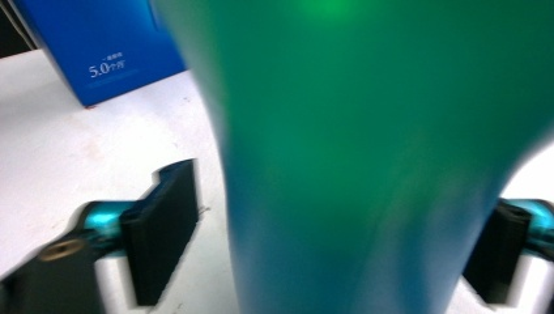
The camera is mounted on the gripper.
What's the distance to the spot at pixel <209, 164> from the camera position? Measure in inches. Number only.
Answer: 8.5
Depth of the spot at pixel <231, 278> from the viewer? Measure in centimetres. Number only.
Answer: 15.0
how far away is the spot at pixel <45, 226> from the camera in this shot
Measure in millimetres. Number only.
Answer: 176
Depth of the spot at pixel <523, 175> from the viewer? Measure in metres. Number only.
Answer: 0.200
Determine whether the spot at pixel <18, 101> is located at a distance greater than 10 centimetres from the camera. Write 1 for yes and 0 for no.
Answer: 1
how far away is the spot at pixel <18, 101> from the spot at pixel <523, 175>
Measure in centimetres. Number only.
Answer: 46.1
